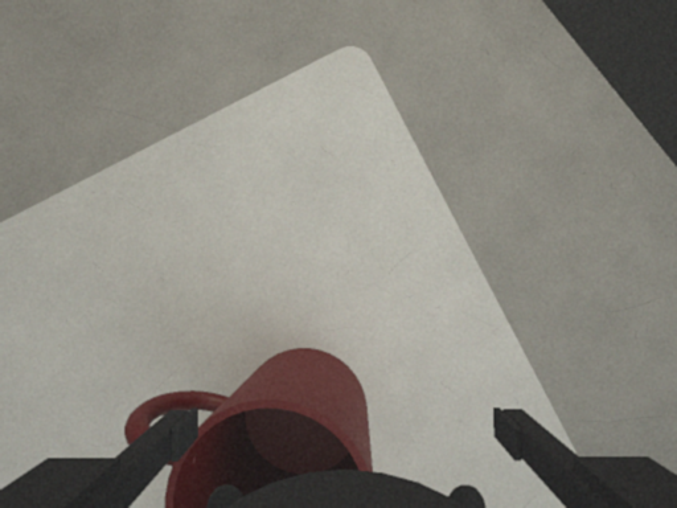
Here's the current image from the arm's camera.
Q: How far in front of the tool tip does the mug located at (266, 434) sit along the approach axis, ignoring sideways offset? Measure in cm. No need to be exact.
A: 10 centimetres along the approach axis.
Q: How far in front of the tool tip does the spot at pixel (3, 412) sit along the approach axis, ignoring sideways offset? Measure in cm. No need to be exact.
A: 11 centimetres along the approach axis.
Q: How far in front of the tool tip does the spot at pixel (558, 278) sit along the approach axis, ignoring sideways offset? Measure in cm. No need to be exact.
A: 10 centimetres along the approach axis.
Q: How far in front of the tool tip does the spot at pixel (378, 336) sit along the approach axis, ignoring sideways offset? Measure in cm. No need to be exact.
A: 11 centimetres along the approach axis.
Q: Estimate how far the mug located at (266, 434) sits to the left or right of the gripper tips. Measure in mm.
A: Roughly 46 millimetres left for the mug located at (266, 434).
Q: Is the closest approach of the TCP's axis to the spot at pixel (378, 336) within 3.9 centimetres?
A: Yes.
